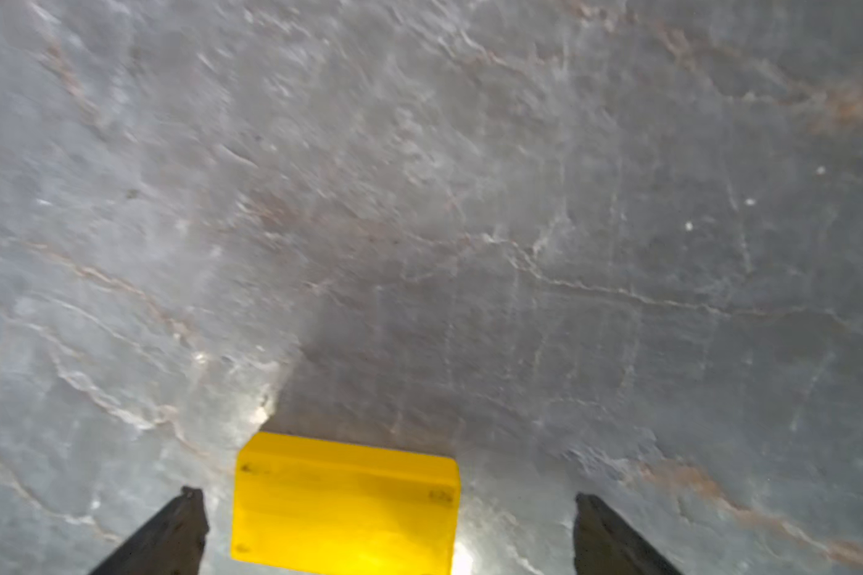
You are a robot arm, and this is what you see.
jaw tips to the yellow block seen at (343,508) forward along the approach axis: 0.7 centimetres
